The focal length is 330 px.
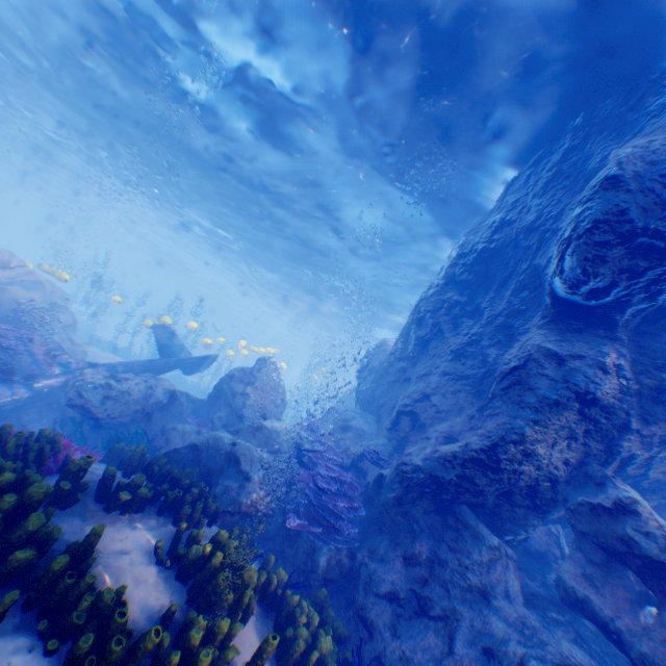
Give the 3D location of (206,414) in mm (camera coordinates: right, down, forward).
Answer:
(-5212, 3367, 13727)

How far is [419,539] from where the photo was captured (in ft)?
21.2

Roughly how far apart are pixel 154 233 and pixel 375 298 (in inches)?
1073

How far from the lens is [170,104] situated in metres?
14.0

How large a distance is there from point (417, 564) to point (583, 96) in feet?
33.4

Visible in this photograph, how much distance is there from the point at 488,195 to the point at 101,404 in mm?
13653

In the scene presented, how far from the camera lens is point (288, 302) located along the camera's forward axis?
38.4 metres

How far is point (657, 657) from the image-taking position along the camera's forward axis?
13.3ft

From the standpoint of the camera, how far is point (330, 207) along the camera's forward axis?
51.9 feet

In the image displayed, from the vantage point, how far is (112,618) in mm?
3238

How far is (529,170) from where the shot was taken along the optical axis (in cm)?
871

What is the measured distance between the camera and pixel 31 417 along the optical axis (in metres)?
10.2

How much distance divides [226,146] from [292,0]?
7.93 meters

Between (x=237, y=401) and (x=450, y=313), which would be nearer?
(x=450, y=313)

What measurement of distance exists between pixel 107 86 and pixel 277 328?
49.4 metres

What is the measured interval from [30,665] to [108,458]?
209 inches

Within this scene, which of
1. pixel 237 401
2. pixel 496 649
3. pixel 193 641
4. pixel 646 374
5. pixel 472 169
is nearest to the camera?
pixel 193 641

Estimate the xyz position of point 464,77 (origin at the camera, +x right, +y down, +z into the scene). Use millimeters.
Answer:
(3125, -6066, 7906)

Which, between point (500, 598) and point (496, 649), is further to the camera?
point (500, 598)

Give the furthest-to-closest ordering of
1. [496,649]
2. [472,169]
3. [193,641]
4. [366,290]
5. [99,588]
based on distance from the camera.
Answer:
1. [366,290]
2. [472,169]
3. [496,649]
4. [99,588]
5. [193,641]

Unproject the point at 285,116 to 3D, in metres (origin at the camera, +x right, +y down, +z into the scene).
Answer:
(-1.66, -7.58, 11.64)

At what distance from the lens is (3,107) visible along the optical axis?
2258cm
